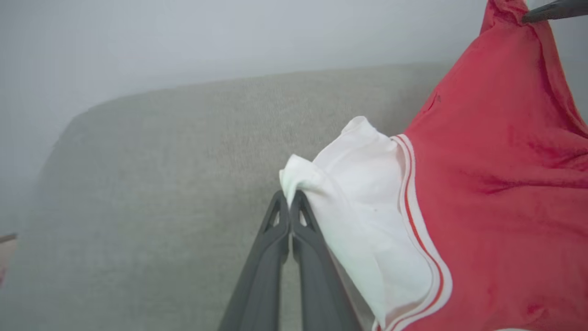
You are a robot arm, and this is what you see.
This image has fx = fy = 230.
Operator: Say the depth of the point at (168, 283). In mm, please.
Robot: 189
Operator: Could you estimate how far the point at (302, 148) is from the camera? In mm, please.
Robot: 259
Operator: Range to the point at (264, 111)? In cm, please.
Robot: 29.7
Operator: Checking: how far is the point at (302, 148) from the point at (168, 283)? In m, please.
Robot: 0.181
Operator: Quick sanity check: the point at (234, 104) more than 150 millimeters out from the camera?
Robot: yes
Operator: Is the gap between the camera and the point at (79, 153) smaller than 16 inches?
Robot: yes
